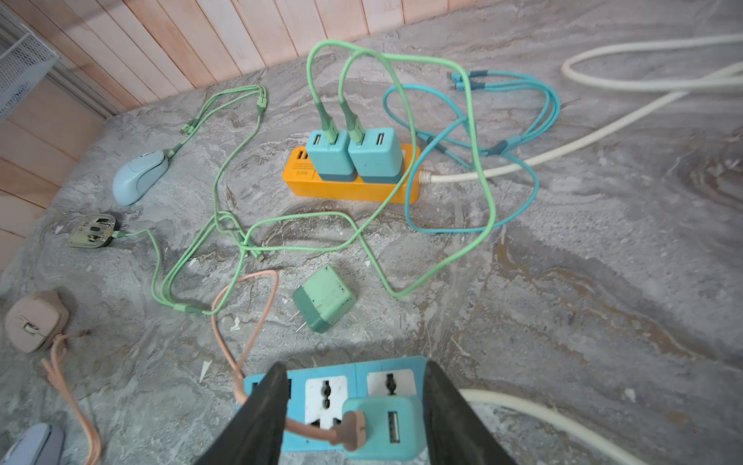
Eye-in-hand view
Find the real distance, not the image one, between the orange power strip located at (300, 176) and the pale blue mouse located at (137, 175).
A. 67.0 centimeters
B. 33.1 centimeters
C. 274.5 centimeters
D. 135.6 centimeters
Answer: B
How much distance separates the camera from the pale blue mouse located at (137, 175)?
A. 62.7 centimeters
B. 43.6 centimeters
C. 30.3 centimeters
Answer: B
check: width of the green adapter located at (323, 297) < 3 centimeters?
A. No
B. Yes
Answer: A
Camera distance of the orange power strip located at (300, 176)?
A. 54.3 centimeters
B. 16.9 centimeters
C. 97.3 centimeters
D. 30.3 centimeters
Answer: D
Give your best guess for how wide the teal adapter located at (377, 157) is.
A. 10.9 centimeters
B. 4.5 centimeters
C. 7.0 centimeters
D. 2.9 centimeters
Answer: B
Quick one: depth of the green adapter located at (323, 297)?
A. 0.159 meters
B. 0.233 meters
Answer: B
